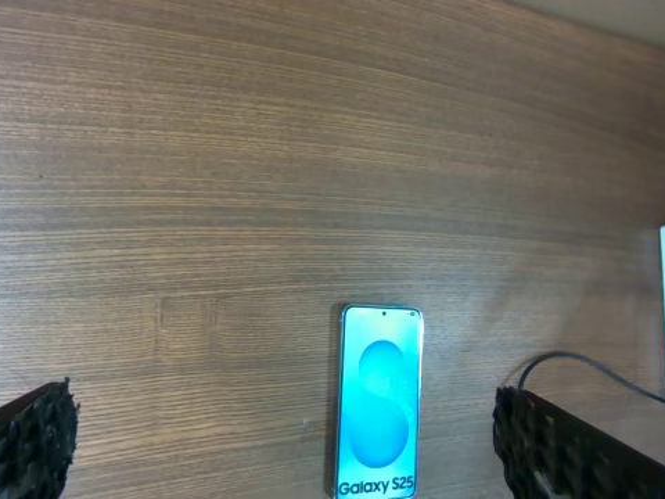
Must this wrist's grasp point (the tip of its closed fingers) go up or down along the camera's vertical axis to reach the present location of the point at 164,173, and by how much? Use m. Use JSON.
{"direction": "up", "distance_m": 0.085}

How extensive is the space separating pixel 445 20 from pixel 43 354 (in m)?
0.421

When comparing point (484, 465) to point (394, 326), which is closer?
point (394, 326)

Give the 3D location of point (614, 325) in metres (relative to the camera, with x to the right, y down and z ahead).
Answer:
(0.286, 0.077, 0.481)

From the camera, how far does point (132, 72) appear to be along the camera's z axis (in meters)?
0.293

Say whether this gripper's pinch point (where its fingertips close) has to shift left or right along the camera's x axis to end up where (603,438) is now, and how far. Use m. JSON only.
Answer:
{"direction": "right", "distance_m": 0.052}

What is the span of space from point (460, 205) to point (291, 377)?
0.690 ft

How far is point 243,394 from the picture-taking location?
0.307 meters

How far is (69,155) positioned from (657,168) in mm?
595

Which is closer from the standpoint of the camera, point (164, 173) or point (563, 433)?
point (563, 433)

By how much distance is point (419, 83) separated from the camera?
39.9 cm

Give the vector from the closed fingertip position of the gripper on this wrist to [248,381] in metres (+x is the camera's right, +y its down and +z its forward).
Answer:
(-0.050, 0.058, 0.215)

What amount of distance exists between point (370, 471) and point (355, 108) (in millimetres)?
281

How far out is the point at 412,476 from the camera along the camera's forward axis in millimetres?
350

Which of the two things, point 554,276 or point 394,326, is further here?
point 554,276

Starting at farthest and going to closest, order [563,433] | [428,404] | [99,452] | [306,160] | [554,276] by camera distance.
1. [554,276]
2. [428,404]
3. [306,160]
4. [99,452]
5. [563,433]

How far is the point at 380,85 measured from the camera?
0.381 meters

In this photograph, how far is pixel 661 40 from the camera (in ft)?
1.817

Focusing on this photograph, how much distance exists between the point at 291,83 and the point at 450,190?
16.5 cm

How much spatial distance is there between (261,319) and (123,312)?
3.63 inches

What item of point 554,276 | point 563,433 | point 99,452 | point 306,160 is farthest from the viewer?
point 554,276

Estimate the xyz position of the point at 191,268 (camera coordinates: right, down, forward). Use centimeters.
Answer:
(-9.6, 1.3, 29.9)

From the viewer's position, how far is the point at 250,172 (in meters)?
0.324

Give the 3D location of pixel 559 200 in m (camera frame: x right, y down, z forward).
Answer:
(0.222, -0.048, 0.461)

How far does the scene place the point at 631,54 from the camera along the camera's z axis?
21.07 inches

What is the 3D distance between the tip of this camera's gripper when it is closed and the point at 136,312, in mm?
221

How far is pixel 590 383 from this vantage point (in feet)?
1.502
